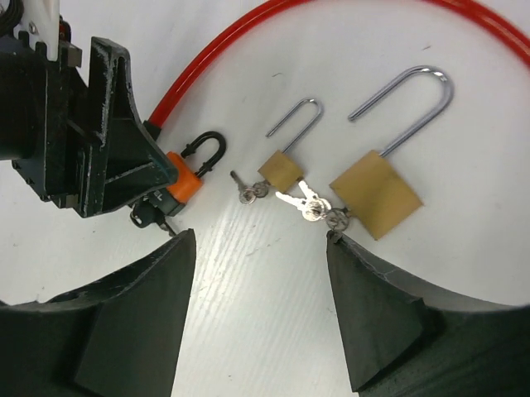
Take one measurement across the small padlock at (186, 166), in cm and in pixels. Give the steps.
True size ≈ 10.5 cm
Edges: (144, 227), (211, 131)
Size in the image = √((211 - 144)² + (227 - 131)²) = 117 px
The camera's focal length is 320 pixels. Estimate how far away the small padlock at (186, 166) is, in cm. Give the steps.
Depth = focal length × true size / size in the image = 320 × 10.5 / 117 = 28.7 cm
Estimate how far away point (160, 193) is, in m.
0.28
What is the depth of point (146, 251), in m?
0.30
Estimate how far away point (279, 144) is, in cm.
28.2
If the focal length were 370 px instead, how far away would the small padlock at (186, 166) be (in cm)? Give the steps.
Depth = focal length × true size / size in the image = 370 × 10.5 / 117 = 33.2 cm
